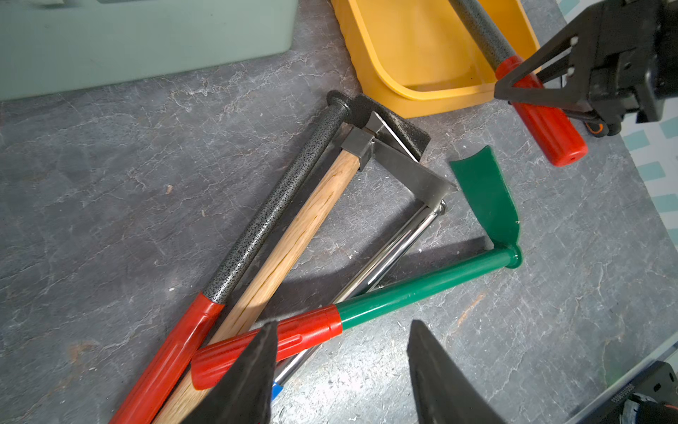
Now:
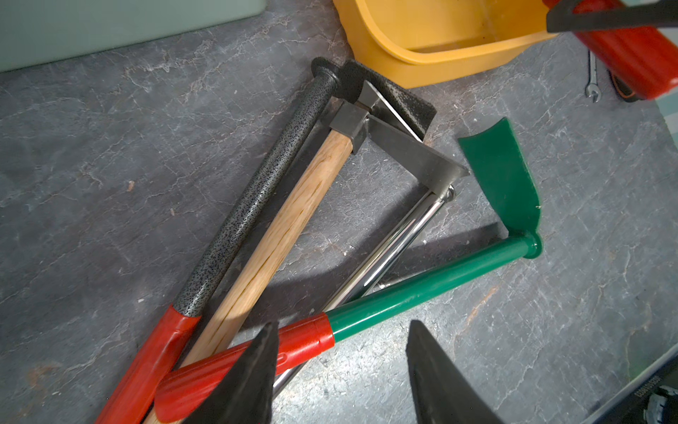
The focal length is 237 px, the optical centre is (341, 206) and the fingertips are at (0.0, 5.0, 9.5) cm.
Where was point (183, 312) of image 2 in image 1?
[211, 299]
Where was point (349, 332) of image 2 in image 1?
[355, 322]
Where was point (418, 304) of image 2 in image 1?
[414, 302]
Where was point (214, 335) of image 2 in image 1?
[237, 320]
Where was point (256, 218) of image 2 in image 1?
[276, 221]
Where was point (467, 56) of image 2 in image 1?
[456, 95]
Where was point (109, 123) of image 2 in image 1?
[154, 136]
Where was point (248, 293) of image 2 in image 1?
[267, 285]
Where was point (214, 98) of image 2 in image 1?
[243, 119]
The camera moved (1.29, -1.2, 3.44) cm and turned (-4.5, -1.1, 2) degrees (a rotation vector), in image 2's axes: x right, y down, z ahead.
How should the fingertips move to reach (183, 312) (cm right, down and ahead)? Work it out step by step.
Match in image 1: (211, 299)
Lens distortion: small
Without the rotation = (211, 299) rotated by (4.5, 1.1, -2) degrees = (223, 282)
Shift in x = 223 − 183 = 40 px
Pixels from centre = 223 − 341 = -118 px
Depth = (focal length × move right − pixels from centre × move ahead) ÷ shift = (237 × 1.29 − (-118) × 3.44) ÷ 40 = (305.73 − (-405.92)) ÷ 40 = 711.65 ÷ 40 = 17.8 cm
Right of the camera ≈ -11.9 cm
Down from the camera ≈ 7.5 cm
From the fingertips = (right, down, depth) − fingertips = (-11.9, 7.5, 17.8) − (0.0, 5.0, 9.5) = (-11.9, 2.5, 8.3) cm
Between the fingers? no
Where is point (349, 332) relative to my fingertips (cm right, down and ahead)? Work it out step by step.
Match in image 1: (355, 322)
Lens distortion: small
Without the rotation = (355, 322) rotated by (4.5, 1.1, -2) degrees = (363, 299)
Shift in y = 299 − 332 = -33 px
Pixels from centre = 299 − 206 = 93 px
Depth = (focal length × move down − pixels from centre × move ahead) ÷ shift = (237 × (-1.2) − 93 × 3.44) ÷ (-33) = (-284.4 − 319.92) ÷ (-33) = -604.32 ÷ (-33) = 18.3 cm
Right of the camera ≈ 0.7 cm
Down from the camera ≈ 9.1 cm
From the fingertips = (right, down, depth) − fingertips = (0.7, 9.1, 18.3) − (0.0, 5.0, 9.5) = (0.7, 4.1, 8.8) cm
Between the fingers? no
